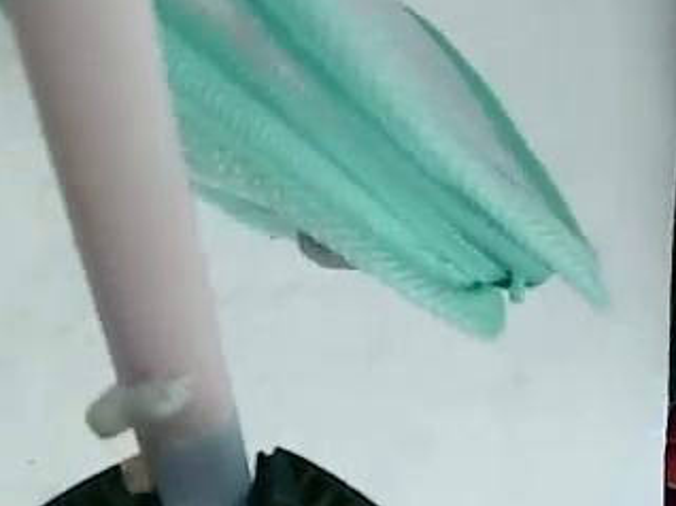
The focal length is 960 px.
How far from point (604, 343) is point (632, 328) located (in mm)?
22

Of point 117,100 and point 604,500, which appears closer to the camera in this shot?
point 117,100

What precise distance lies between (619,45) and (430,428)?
0.675 feet

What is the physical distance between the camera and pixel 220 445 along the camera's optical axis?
0.408ft

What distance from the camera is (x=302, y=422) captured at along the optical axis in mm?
377

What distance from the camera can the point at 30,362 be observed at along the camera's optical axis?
306 mm

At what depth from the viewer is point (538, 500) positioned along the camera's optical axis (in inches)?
18.33

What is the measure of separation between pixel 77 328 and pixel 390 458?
0.509 feet

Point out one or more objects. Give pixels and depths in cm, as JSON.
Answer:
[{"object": "pale pen", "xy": [100, 162], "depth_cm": 11.0}]

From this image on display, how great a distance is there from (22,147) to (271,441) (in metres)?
0.145

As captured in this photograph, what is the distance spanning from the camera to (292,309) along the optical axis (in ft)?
1.220

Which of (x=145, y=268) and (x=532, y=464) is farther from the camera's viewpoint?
(x=532, y=464)

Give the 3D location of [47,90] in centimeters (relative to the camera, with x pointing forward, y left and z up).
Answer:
(10.7, 3.2, 1.8)

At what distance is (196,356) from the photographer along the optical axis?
4.72 inches

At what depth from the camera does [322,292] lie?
38.0 cm

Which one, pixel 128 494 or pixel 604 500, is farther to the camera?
pixel 604 500

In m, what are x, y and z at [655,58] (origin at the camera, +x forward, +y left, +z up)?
(0.499, -0.155, 0.094)

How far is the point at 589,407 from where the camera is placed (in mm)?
486
